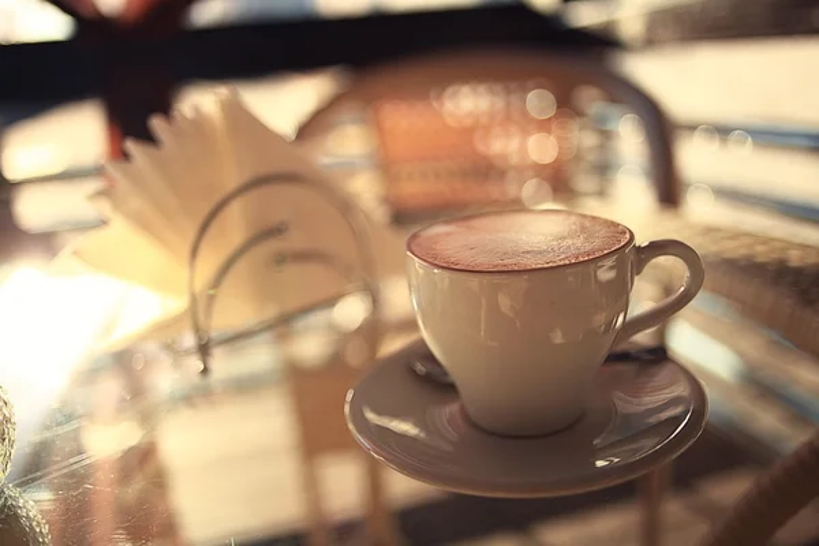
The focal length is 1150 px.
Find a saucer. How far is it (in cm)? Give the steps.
Pixel: (526, 466)
Endpoints: (351, 430), (700, 430)
Apparent span = 700 − 351 = 349 px
Actual span ≈ 14.7 cm
Depth = focal length × actual span / apparent span = 1150 × 14.7 / 349 = 48.4 cm
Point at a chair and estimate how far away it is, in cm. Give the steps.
Pixel: (478, 126)
Endpoints: (298, 134), (666, 123)
Apparent span = √((666 − 298)² + (134 − 123)²) = 368 px
Actual span ≈ 40.9 cm
Depth = focal length × actual span / apparent span = 1150 × 40.9 / 368 = 127.8 cm
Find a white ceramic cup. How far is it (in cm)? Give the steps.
Pixel: (538, 331)
Endpoints: (437, 358), (702, 281)
Apparent span = √((702 − 437)² + (358 − 281)²) = 276 px
Actual span ≈ 11.5 cm
Depth = focal length × actual span / apparent span = 1150 × 11.5 / 276 = 47.9 cm
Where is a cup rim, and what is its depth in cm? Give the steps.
Pixel: (524, 269)
Endpoints: (404, 250), (634, 239)
Apparent span = √((634 − 404)² + (250 − 239)²) = 230 px
Actual span ≈ 9.7 cm
Depth = focal length × actual span / apparent span = 1150 × 9.7 / 230 = 48.5 cm
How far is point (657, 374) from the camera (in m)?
0.522
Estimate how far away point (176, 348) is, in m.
0.656
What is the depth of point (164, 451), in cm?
55.3
